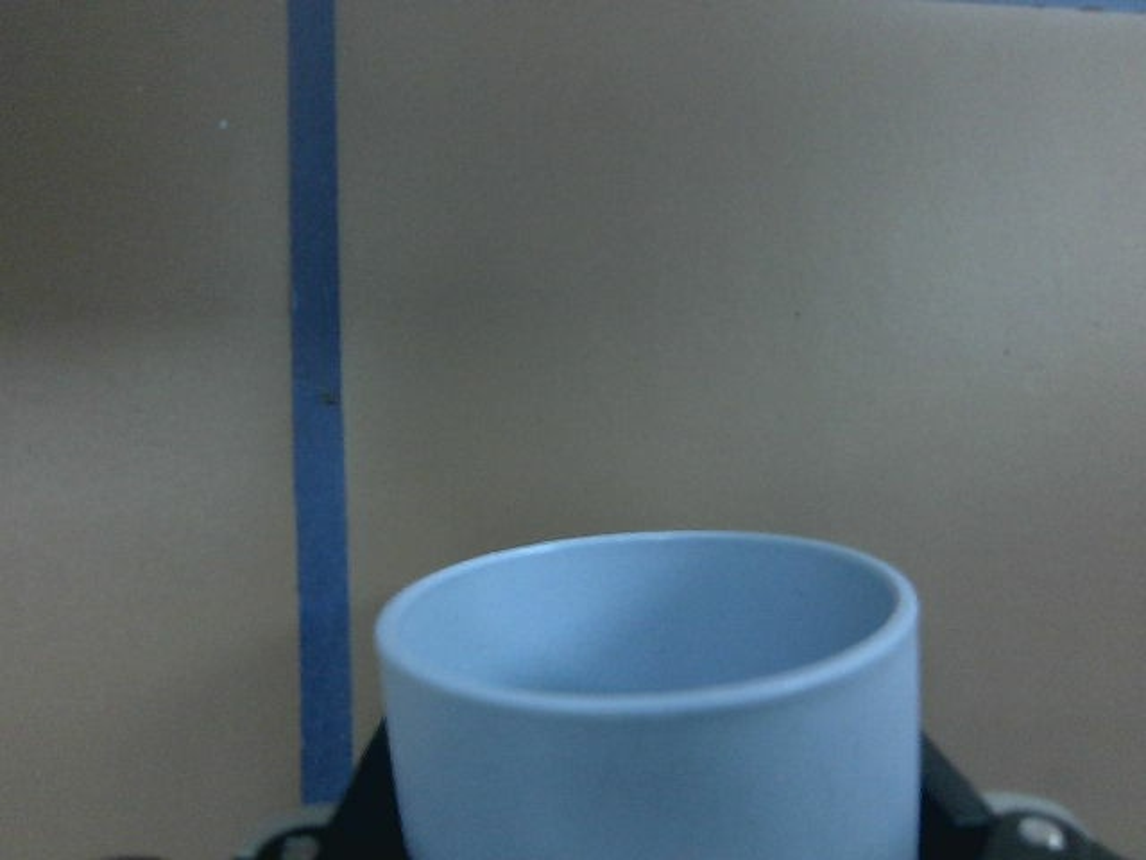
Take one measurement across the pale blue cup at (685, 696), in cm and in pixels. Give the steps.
Physical size ≈ 7.6 cm
Endpoints: (385, 696), (917, 696)
Apparent size = 917 - 385 = 532 px
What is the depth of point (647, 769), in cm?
9.2
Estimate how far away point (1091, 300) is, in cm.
19.4
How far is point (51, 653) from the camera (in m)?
0.160
